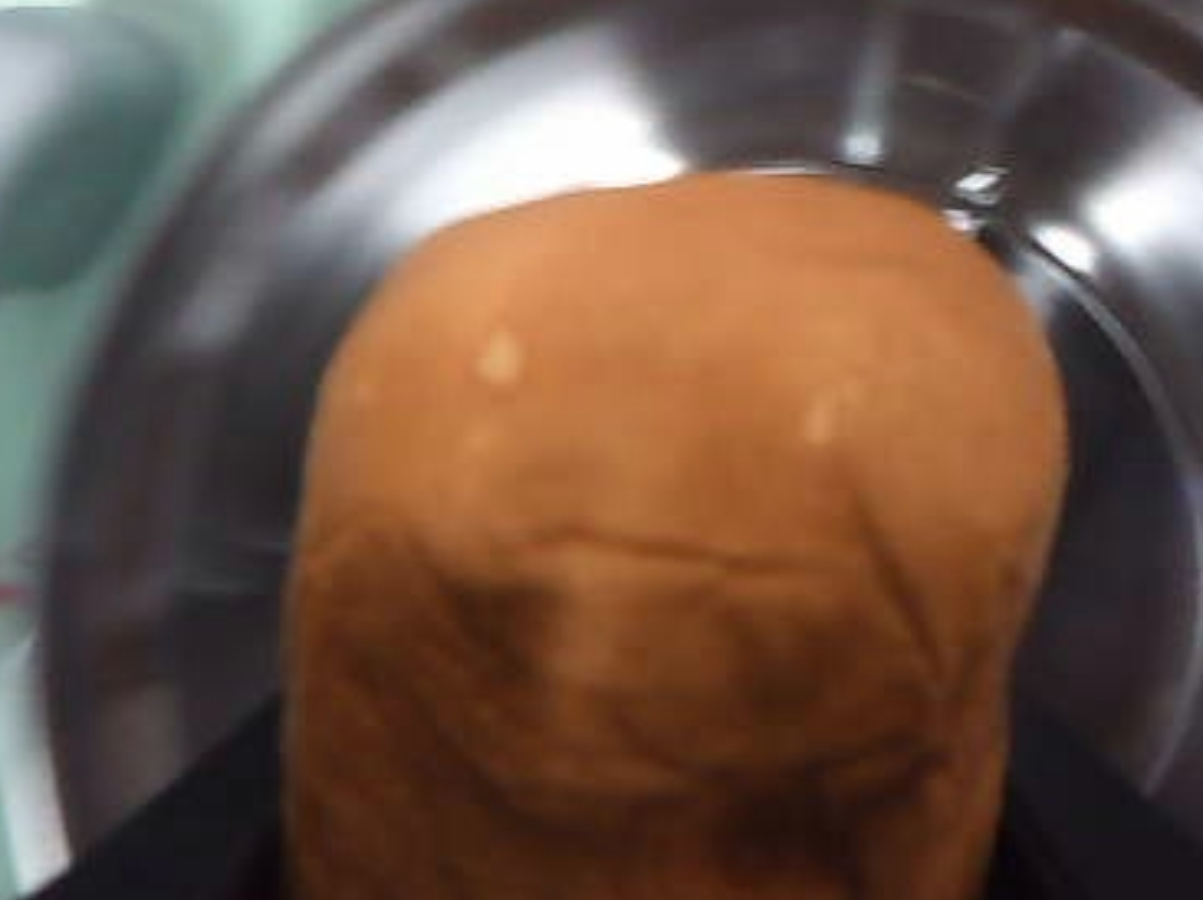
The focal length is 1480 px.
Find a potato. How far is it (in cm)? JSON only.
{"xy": [678, 629], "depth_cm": 7.5}
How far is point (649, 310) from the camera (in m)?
0.083
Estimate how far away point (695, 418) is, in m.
0.079
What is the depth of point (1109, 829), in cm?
8.8
